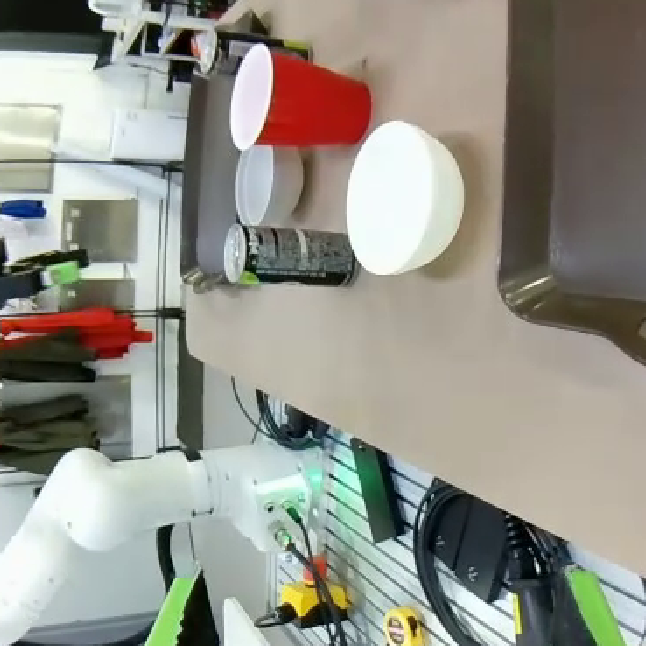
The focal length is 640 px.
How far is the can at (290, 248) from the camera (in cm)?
55.5
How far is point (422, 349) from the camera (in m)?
0.50
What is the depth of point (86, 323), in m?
3.65
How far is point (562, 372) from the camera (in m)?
0.38
